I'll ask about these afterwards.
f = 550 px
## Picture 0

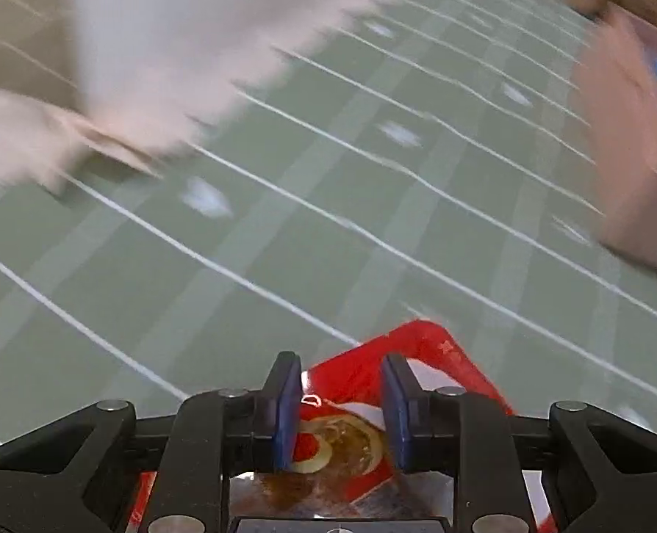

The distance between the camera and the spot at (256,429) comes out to 3.8 inches.
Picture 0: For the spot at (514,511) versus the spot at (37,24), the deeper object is the spot at (37,24).
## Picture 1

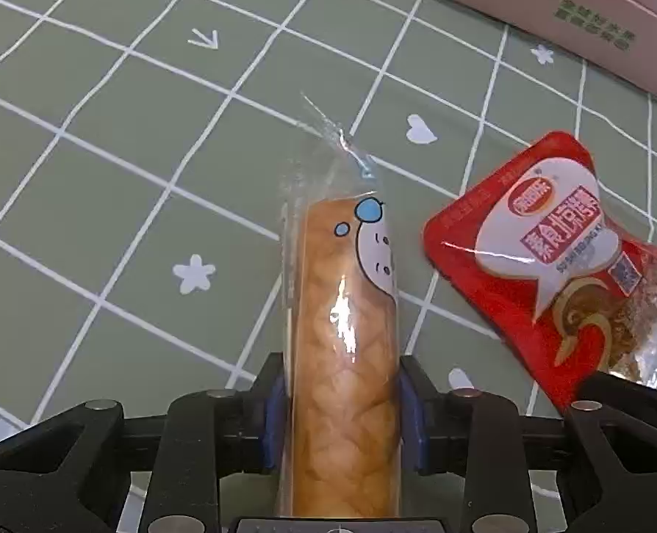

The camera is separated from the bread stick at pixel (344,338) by 5.2 inches.
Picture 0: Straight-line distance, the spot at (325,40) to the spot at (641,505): 12.0 inches.
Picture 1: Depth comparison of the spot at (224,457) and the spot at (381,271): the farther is the spot at (381,271).
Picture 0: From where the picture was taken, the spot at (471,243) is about 9.3 inches away.
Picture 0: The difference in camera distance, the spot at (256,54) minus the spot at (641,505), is 8.7 inches.
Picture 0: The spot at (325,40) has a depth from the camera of 12.2 inches.
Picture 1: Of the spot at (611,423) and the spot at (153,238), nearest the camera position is the spot at (611,423).
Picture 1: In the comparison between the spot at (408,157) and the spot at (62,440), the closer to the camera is the spot at (62,440).
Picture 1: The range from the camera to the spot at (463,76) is 9.7 inches.
